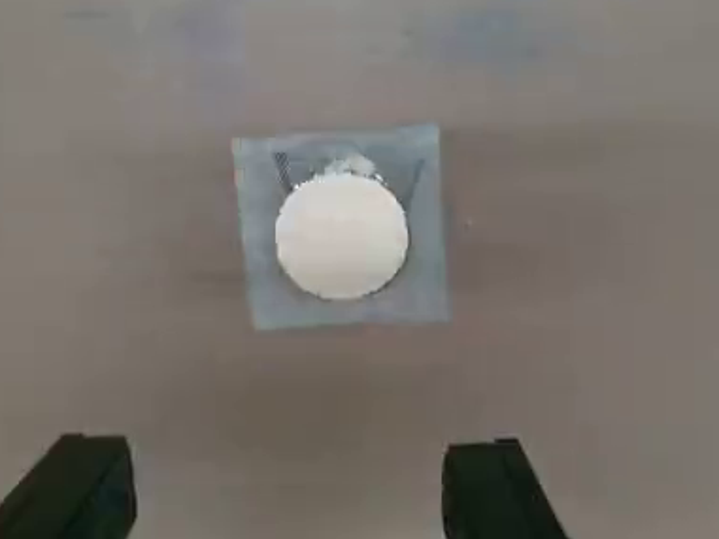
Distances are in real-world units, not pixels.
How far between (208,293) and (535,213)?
0.893 feet

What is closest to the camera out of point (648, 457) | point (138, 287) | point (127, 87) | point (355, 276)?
point (355, 276)

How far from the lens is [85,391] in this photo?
2.051ft

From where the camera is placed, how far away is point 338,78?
0.549 meters

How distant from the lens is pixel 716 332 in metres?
0.621

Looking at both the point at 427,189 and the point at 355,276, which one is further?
the point at 427,189

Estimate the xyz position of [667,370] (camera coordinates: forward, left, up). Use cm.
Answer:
(63.1, -26.1, -8.5)

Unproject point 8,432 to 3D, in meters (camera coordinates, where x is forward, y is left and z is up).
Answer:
(0.635, 0.306, -0.142)

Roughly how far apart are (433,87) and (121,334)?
0.325 m

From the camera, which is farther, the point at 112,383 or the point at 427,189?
the point at 112,383

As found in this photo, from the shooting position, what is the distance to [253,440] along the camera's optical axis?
0.644 m

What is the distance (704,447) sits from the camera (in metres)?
0.656

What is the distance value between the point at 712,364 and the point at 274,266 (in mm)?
380

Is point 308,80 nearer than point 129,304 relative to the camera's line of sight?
Yes

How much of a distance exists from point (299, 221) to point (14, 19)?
28.2 cm

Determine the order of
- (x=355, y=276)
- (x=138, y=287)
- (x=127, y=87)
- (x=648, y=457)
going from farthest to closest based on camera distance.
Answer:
(x=648, y=457) > (x=138, y=287) > (x=127, y=87) > (x=355, y=276)

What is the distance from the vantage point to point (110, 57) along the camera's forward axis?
539 mm

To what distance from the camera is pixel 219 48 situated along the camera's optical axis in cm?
54.0

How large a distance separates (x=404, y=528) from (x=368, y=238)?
1.100 feet

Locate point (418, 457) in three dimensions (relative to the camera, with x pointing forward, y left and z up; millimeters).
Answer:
(653, -51, -164)

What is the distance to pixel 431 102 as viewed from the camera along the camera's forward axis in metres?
0.557

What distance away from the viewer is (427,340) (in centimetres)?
61.9

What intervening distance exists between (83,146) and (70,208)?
5.2 centimetres
